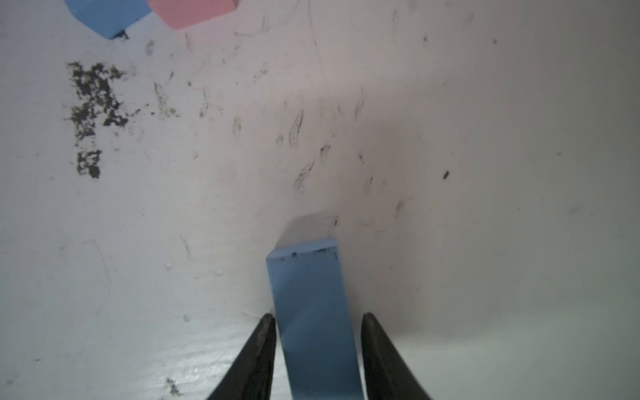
Input: What's the 3D distance the light blue block at (311,294) to the point at (484,230) (centimetres)? Return JSON.
Output: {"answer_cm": 8.0}
Input: How long would a straight line from the point at (166,276) to the point at (201,335) be (centimetres)? Return JSON.
Output: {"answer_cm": 2.9}
Input: Checking: how far is the light blue block at (311,294) from my camera right now (centimetres)? Return JSON.
Output: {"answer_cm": 8.5}
Input: Between the point at (131,211) and the point at (370,177), how far is it (centimetres)? Return JSON.
Output: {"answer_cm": 10.8}
Input: Need depth of the point at (370,177) from the camera. Give it in centimetres. Return JSON.
Output: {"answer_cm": 9.9}
Input: Give me the range from the camera to the point at (131,211). Give it in centimetres. Return JSON.
Output: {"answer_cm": 10.1}
Input: What distance separates the point at (475,69) from the camera (centimetres)? Return JSON.
Output: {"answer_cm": 9.6}
Input: Estimate how far from the lens the point at (166,276) is. Give it in centimetres. Return JSON.
Output: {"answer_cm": 10.1}
